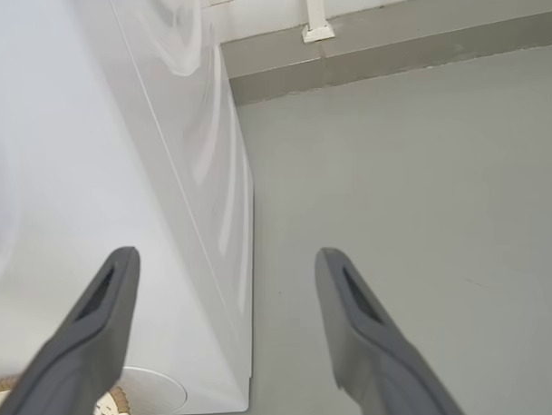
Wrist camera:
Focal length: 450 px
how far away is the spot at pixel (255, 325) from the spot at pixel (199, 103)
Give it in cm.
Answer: roughly 29.9 centimeters
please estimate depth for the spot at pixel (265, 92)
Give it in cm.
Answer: That's 110.4 centimeters.
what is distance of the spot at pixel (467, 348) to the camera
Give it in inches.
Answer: Approximately 20.9 inches.
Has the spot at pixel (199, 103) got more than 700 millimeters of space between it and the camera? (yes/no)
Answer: No
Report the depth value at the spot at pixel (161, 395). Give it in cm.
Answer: 45.0 centimeters.
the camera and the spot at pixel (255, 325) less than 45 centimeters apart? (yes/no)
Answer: No
